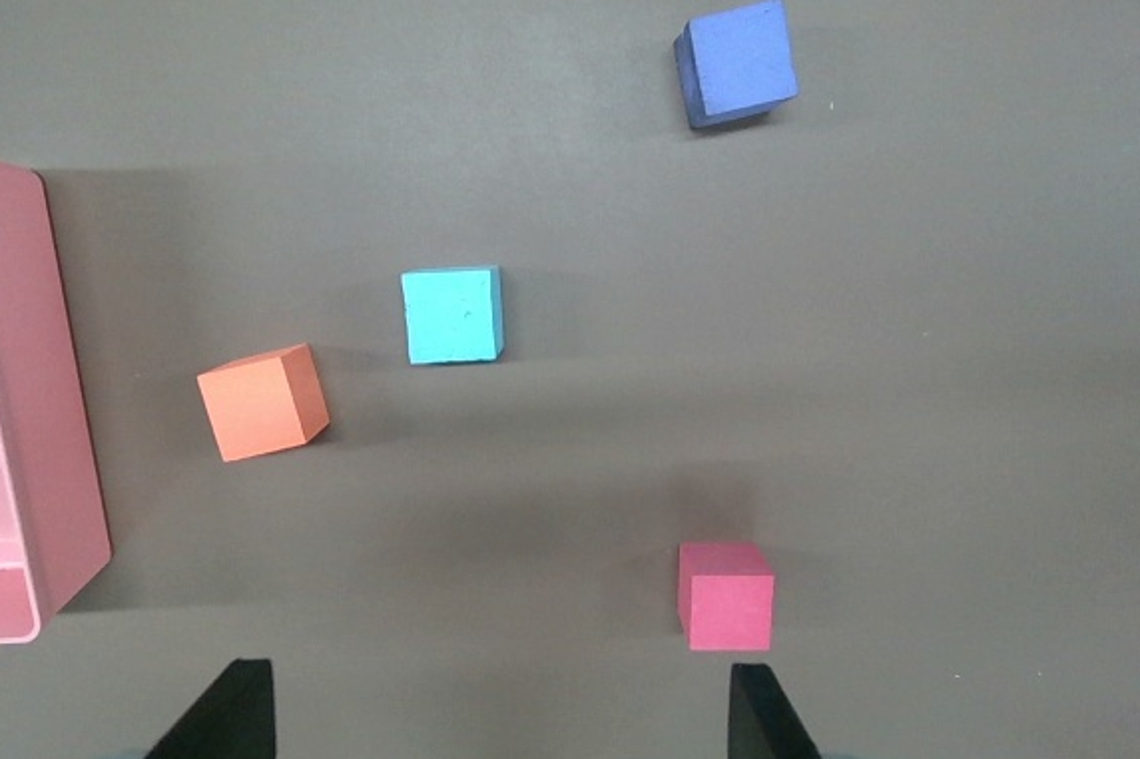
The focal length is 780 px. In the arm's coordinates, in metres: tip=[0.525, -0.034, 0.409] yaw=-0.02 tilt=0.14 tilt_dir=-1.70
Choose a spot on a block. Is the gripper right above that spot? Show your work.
Block: at (266, 405)
Going straight down, the gripper lands at: (548, 345)
Error right in the picture: about -0.189 m
Error up in the picture: about -0.027 m
Picture right, in the arm's axes = (cos(yaw), sin(yaw)) = (cos(-0.02), sin(-0.02)) = (1.000, -0.020)
Picture up, in the arm's axes = (-sin(yaw), cos(yaw)) = (0.020, 1.000)
Move = error right * picture right + error up * picture up = -0.189 * (1.000, -0.020) + (-0.027) * (0.020, 1.000) = (-0.190, -0.023) m
Target = tip + move = (0.525, -0.034) + (-0.190, -0.023) = (0.335, -0.057) m
Length of the move = sqrt((-0.190)^2 + (-0.023)^2) = 0.191 m
Lined up (within 0.02 m)? 0.191 >= 0.02, so no
